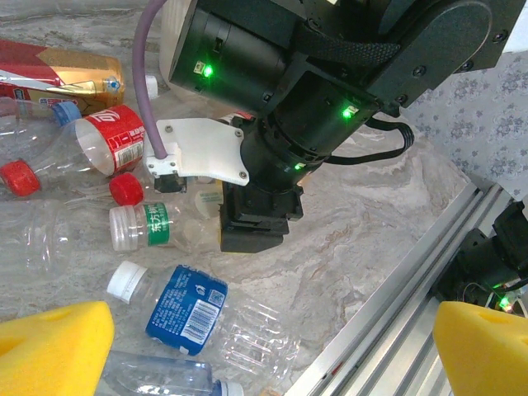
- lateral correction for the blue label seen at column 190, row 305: Left.
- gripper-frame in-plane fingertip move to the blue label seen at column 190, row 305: Left 0.06 meters, down 0.11 meters.
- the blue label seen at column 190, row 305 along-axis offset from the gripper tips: 0.12 meters.
